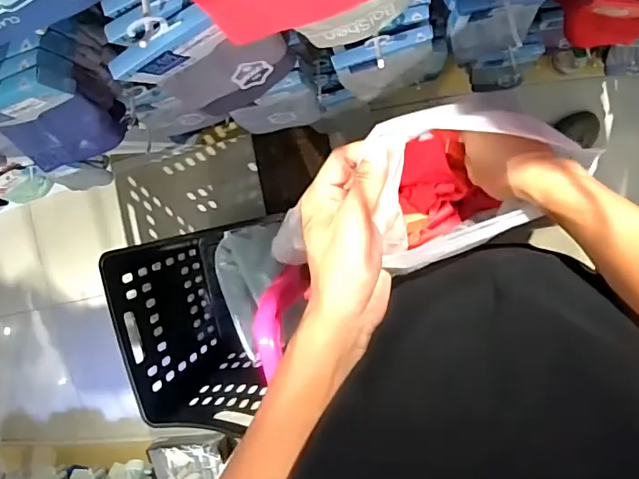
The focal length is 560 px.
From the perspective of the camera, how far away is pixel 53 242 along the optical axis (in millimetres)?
1860

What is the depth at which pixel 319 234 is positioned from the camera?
37.6cm

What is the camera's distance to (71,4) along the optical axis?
27.4 cm

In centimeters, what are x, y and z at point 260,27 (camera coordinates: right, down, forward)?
(-3.2, -10.6, 26.5)

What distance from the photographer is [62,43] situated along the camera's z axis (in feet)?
1.467

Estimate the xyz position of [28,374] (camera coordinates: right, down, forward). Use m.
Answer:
(-1.228, 0.520, 2.043)

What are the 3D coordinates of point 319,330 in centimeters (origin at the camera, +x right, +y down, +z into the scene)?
(-0.1, 6.0, 36.8)

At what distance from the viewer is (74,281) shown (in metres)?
1.838

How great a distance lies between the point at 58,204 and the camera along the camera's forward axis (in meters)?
1.816

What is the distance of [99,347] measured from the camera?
72.78 inches

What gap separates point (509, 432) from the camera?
0.882ft

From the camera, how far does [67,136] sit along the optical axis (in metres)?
0.537
